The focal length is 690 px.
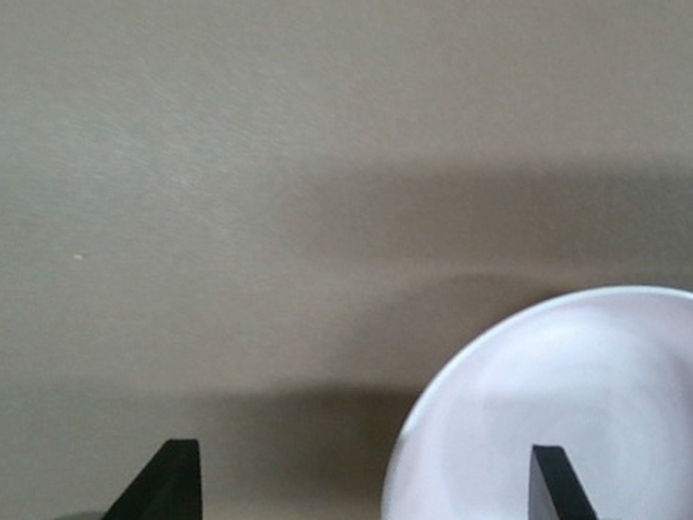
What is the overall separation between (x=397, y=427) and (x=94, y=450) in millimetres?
93

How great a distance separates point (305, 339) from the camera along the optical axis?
209 mm

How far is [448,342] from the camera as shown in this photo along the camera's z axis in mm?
205

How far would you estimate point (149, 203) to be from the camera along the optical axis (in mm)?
209

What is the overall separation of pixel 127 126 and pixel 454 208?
100 millimetres

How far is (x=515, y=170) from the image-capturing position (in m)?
0.199

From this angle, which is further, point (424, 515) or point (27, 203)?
point (27, 203)

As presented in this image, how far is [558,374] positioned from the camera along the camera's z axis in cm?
19.7

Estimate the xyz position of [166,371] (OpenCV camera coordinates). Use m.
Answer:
(-0.054, 0.034, 0.214)

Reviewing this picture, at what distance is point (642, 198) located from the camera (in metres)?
0.196

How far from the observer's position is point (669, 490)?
199 millimetres

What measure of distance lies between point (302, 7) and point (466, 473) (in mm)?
145

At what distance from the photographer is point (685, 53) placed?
0.627 ft

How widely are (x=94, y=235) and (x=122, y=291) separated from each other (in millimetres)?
19

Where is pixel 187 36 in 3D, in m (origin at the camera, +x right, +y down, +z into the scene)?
(-0.046, -0.066, 0.204)

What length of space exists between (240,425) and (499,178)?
0.355 feet

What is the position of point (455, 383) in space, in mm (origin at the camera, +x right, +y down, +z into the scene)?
(32, 36, 197)

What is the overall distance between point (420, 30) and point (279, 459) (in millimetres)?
136

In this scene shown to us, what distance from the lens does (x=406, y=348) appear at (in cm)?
20.7
